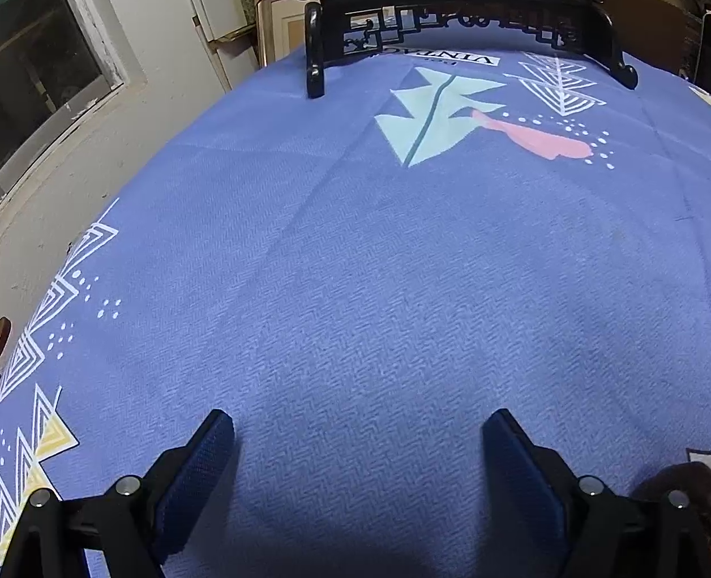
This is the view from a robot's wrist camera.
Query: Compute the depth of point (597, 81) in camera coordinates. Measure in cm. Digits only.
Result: 27.2
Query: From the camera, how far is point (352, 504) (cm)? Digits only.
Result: 10.3
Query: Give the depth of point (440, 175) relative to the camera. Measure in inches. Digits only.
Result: 7.5
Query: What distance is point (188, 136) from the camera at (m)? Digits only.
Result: 0.287
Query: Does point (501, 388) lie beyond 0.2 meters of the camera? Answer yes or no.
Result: no
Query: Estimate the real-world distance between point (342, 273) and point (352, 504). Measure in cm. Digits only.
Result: 9.9
